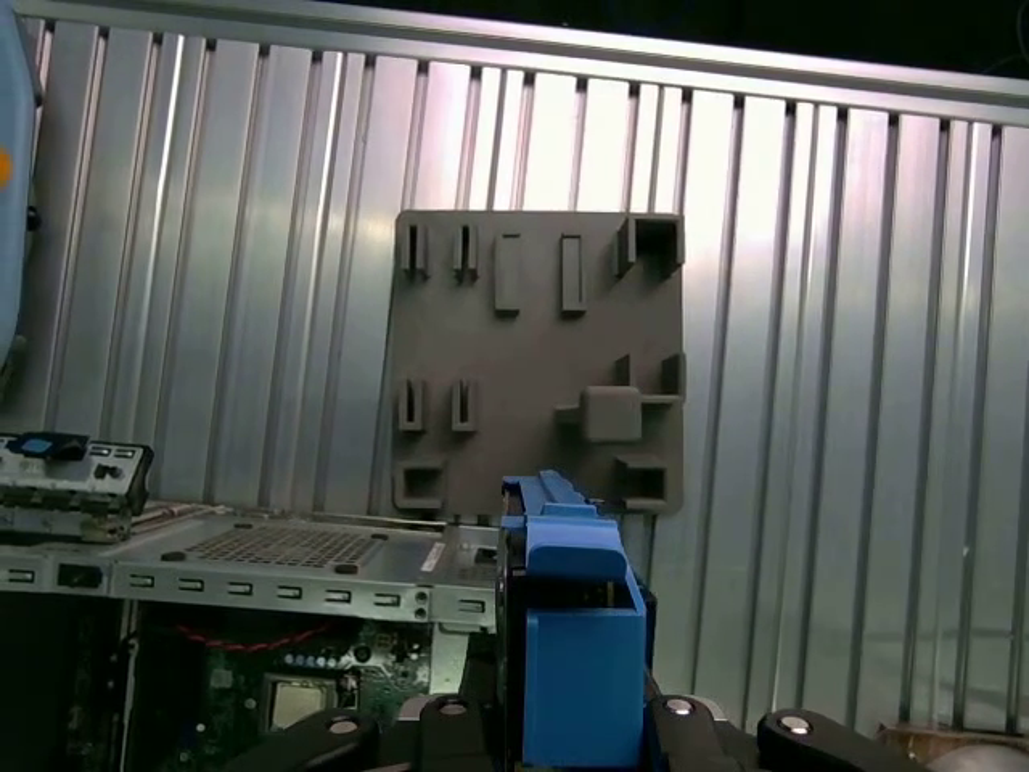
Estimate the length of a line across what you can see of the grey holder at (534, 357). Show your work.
Actual size: about 20.5 cm
Edges: (388, 362), (684, 370)
Apparent size = sqrt((684 - 388)^2 + (370 - 362)^2) = 296 px
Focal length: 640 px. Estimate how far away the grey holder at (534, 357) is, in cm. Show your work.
Distance from the camera = focal length * actual size / apparent size = 640 * 20.5 / 296 = 44.3 cm
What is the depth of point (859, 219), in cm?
47.5
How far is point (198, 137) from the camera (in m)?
0.466
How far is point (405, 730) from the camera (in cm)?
10.6
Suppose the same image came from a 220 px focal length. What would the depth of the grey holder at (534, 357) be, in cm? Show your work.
Distance from the camera = focal length * actual size / apparent size = 220 * 20.5 / 296 = 15.2 cm
